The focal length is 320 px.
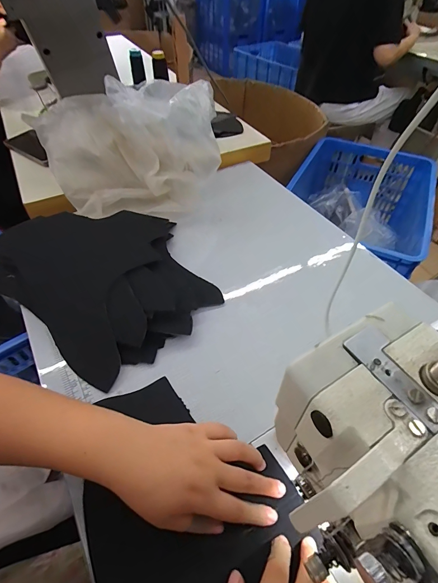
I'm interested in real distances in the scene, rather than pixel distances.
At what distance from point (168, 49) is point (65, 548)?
3.618ft

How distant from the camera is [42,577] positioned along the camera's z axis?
1.354 ft

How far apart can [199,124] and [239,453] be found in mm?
510

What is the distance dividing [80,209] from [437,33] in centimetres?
187.3

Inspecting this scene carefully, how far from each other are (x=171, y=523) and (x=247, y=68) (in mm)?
2438

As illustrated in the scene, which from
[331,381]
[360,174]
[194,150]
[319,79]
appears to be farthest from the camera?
[319,79]

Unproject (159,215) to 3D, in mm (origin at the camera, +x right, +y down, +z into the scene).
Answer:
(-108, -138, 582)

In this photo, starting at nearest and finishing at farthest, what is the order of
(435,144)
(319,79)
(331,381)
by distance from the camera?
(331,381) < (319,79) < (435,144)

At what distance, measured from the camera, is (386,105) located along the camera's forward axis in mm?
1531

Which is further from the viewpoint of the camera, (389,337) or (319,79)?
(319,79)

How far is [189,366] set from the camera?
1.349 feet

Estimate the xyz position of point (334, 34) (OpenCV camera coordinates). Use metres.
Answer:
(0.514, -1.140, 1.387)

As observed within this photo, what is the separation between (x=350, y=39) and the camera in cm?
138.4

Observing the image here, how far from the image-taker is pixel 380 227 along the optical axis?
1.172 m

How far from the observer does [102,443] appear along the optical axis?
0.273 m

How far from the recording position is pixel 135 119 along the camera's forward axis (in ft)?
1.723

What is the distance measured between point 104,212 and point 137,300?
266mm

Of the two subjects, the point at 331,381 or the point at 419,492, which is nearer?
the point at 419,492

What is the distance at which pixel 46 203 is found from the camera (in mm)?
612

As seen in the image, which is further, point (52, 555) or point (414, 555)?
point (52, 555)

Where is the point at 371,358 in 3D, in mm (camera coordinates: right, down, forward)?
(78, 35, 164)

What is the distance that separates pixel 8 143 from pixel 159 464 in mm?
779

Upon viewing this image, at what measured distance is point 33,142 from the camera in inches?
27.96
